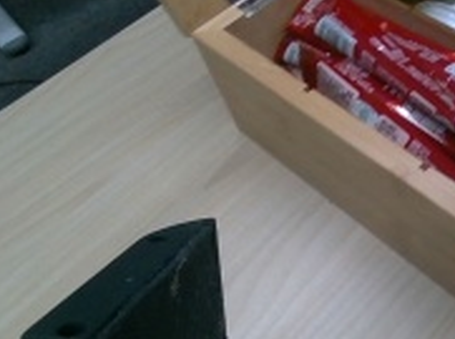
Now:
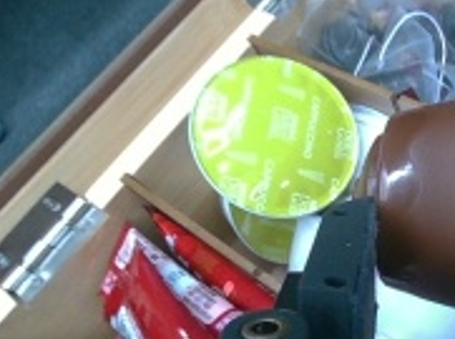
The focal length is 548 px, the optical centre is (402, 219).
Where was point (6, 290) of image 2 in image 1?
[237, 6]
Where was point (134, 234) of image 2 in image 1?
out of view
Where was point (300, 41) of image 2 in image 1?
out of view
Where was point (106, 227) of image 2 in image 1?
out of view
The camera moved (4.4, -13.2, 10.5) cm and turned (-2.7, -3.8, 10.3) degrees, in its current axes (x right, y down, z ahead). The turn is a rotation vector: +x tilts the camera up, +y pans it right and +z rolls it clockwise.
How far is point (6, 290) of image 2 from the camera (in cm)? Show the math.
Same point in image 1: (237, 6)
Lens distortion: too large to triangulate
Estimated depth ≈ 18.0 cm
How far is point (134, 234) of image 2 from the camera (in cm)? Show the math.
Same point in image 1: out of view, so can't triangulate
Estimated depth ≈ 18.7 cm
